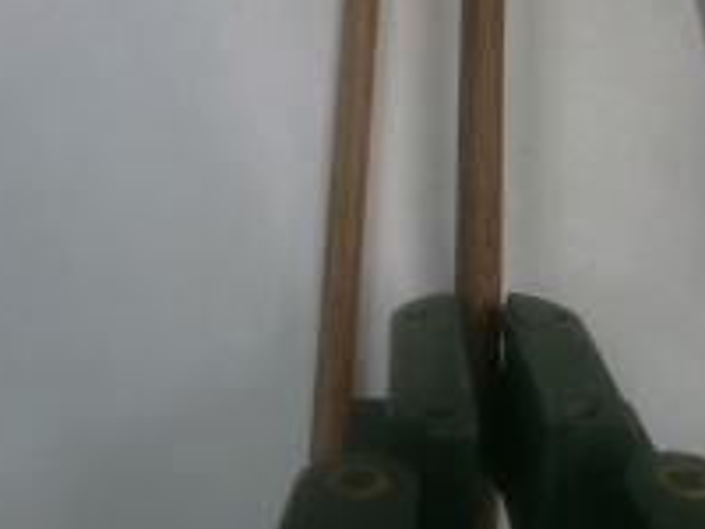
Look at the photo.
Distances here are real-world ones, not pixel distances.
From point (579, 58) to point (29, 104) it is 89 mm.
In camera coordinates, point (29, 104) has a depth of 128 mm.
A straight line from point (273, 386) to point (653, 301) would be 63 mm long.
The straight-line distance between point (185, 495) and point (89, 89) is 67 mm.
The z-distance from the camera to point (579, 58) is 124 mm.
